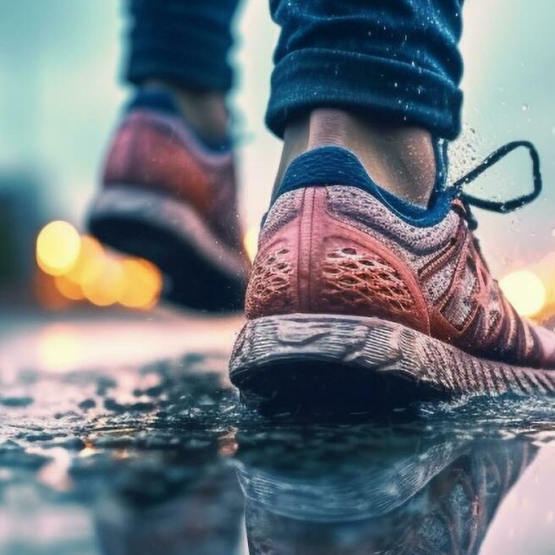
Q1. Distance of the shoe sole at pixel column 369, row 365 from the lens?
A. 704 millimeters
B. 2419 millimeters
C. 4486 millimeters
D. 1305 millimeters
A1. A

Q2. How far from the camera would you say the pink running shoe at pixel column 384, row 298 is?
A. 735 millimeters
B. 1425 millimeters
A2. A

